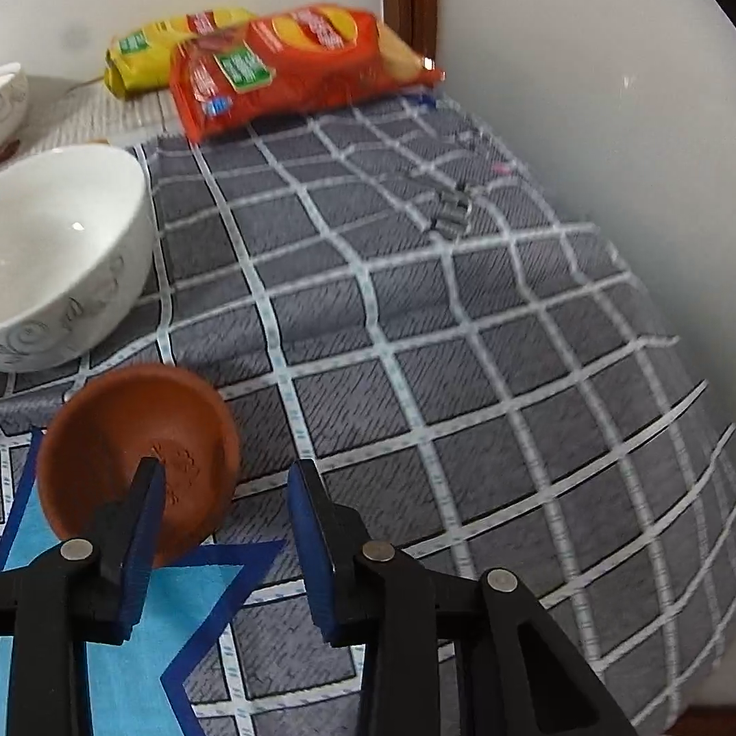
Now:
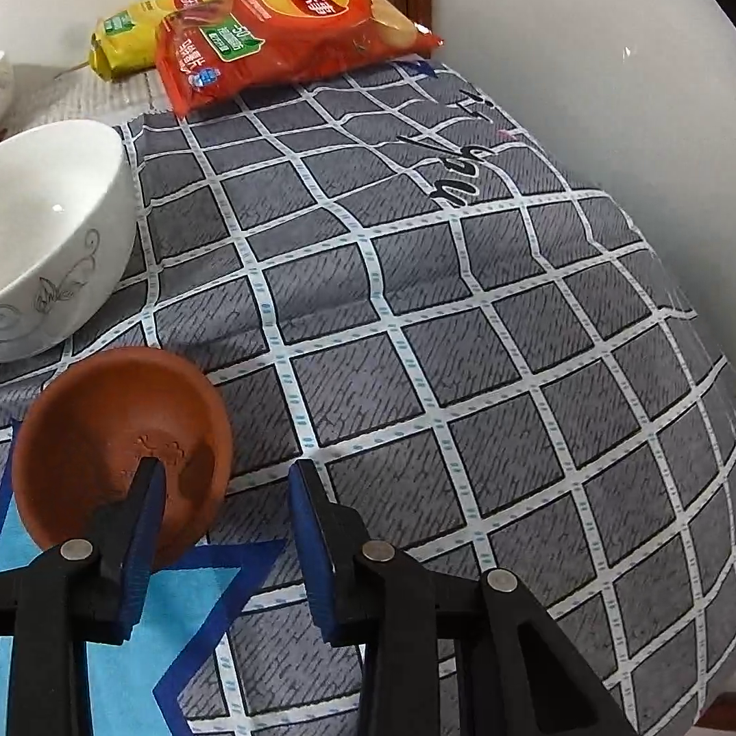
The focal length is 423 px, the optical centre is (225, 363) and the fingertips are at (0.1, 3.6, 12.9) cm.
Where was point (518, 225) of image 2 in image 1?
[505, 259]
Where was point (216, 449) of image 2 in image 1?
[224, 458]
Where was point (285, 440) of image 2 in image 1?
[286, 452]
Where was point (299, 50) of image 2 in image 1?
[308, 82]
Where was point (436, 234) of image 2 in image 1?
[428, 269]
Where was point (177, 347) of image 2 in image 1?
[190, 365]
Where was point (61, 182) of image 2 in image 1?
[83, 204]
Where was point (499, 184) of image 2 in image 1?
[490, 219]
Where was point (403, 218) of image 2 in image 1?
[399, 252]
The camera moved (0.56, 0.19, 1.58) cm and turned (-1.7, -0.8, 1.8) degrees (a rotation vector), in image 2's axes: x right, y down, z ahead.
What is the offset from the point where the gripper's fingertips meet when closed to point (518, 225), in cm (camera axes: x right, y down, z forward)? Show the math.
Same point in image 1: (505, 259)
Lens distortion: too large to triangulate
Estimated depth ≈ 14.7 cm
Right of the camera ≈ 13.0 cm
Down from the camera ≈ -6.1 cm
Offset = (right, down, depth) − fingertips = (13.0, -6.1, 14.7) − (0.1, 3.6, 12.9) = (12.9, -9.7, 1.8) cm
Is that point where the fingertips would close? no
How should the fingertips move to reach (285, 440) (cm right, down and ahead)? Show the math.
Same point in image 1: (286, 452)
Lens distortion: small
With the camera's turn undone = (286, 452) rotated by (1.7, 0.8, -1.8) degrees = (294, 437)
Disparity in x = 294 − 285 = 9 px, too small to triangulate
Estimated depth ≈ 13.5 cm
Right of the camera = (x − centre x) × depth ÷ focal length = (285 − 225) × 13.5 ÷ 423 = 1.9 cm
Down from the camera = (y − centre y) × depth ÷ focal length = (440 − 363) × 13.5 ÷ 423 = 2.5 cm
Offset = (right, down, depth) − fingertips = (1.9, 2.5, 13.5) − (0.1, 3.6, 12.9) = (1.8, -1.1, 0.6) cm
Is that point where the fingertips would close? maybe
